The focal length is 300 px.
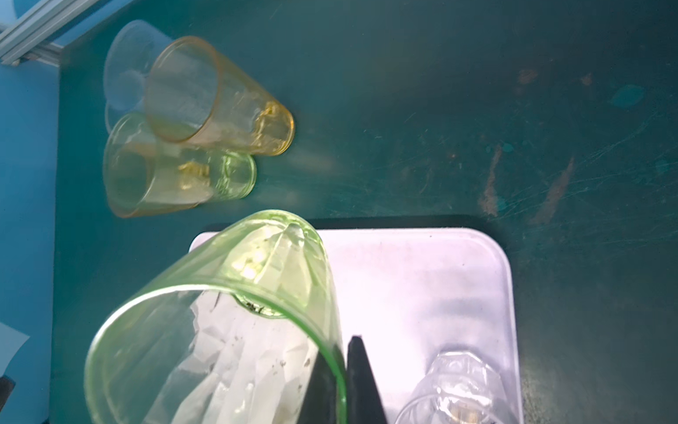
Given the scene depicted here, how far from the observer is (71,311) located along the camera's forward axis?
55.4 centimetres

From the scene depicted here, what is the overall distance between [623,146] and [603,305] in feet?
0.371

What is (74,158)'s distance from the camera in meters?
0.567

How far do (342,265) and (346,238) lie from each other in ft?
0.090

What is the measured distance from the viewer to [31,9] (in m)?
0.464

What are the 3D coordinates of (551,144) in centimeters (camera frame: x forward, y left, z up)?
(24.6, -17.4, 5.3)

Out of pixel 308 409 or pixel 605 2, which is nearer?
pixel 308 409

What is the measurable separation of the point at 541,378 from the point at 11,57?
37.08 inches

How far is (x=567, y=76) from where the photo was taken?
0.788 feet

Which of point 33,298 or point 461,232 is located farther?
point 33,298

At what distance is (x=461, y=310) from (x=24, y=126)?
2.746ft

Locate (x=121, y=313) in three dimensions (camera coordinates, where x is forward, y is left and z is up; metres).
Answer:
(0.081, 0.059, -0.025)

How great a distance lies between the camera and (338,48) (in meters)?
0.327

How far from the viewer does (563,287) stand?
0.244 meters

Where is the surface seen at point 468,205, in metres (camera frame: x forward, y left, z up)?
(0.272, -0.116, 0.007)

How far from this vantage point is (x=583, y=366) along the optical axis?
0.240 m

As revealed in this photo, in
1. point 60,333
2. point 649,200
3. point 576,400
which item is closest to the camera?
point 649,200

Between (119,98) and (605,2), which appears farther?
(119,98)

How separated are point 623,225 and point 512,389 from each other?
145 mm

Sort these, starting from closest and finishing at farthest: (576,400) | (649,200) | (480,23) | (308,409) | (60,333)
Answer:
1. (308,409)
2. (649,200)
3. (576,400)
4. (480,23)
5. (60,333)

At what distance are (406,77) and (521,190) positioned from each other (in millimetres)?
145

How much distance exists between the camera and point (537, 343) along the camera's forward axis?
0.252 m

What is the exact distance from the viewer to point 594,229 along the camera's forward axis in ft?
0.772
